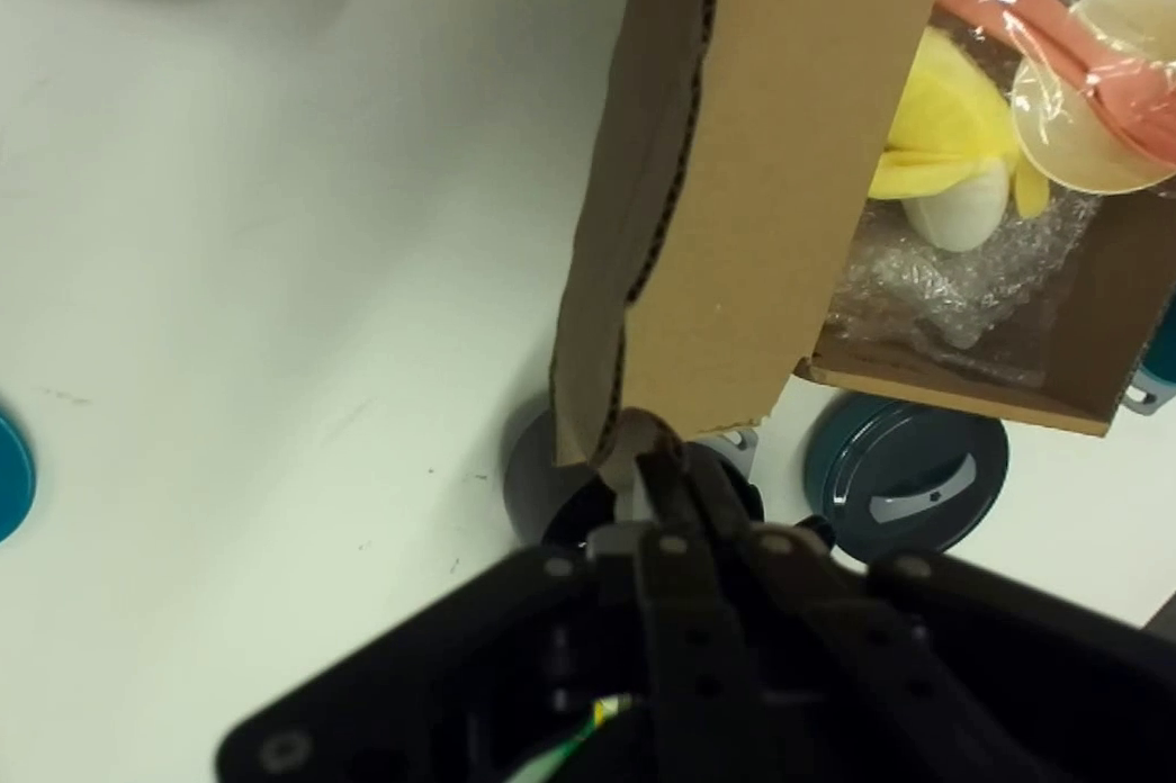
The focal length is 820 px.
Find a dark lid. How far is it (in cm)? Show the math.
Position in the image: (903, 478)
Edges: (804, 467), (995, 502)
Size in the image = sqrt((995 - 804)^2 + (502 - 467)^2) = 194 px
Actual size ≈ 11.5 cm
Depth = focal length * actual size / size in the image = 820 * 11.5 / 194 = 48.6 cm
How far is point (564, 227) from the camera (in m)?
0.41
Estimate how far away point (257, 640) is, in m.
0.47
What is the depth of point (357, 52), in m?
0.37
